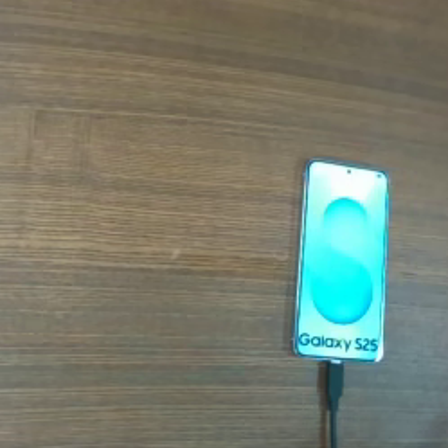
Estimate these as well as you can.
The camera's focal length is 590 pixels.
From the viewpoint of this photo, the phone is 43.2 cm away.
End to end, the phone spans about 14.6 cm.
